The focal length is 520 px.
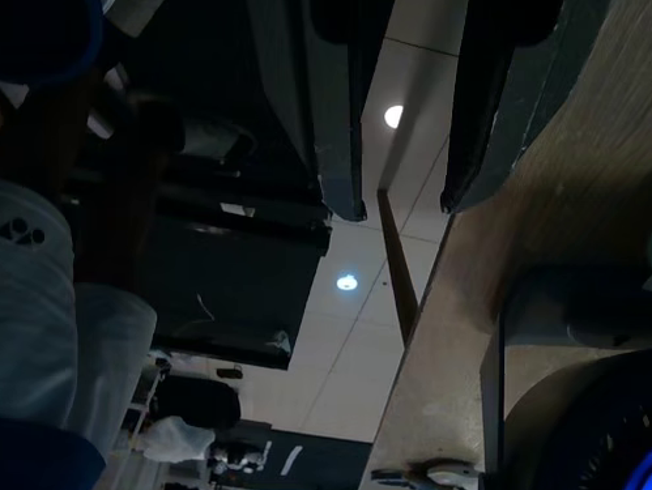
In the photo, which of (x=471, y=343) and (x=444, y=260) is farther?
(x=471, y=343)

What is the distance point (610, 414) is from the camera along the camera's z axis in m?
0.179

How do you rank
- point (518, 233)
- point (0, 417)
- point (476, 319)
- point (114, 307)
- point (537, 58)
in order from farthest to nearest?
point (114, 307)
point (0, 417)
point (476, 319)
point (518, 233)
point (537, 58)

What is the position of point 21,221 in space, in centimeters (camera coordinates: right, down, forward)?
(-36.7, -2.8, 65.9)

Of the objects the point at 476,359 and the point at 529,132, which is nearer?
the point at 529,132

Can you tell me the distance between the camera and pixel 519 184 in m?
0.183

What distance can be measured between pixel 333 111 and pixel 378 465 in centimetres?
63.7

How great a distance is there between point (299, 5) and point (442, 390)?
0.343 meters

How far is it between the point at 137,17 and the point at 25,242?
0.510 m

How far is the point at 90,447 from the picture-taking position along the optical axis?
0.679 metres

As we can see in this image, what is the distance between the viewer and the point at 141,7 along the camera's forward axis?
0.960 metres

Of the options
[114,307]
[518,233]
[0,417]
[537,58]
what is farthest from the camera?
[114,307]

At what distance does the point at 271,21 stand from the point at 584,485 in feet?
0.598

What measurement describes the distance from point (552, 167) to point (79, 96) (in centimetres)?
92.1

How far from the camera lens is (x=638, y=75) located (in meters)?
0.138

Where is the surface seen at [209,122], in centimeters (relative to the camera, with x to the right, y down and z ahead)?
(-25.3, -26.9, 118.8)

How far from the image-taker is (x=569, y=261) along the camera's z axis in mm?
217

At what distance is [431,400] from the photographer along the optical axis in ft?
1.285

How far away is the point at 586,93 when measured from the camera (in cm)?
14.3

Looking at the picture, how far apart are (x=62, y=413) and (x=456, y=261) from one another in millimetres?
596

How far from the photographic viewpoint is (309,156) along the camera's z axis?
86mm

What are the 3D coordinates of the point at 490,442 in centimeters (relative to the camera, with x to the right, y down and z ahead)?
(7.9, 9.5, 24.3)

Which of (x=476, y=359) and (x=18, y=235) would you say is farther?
(x=18, y=235)
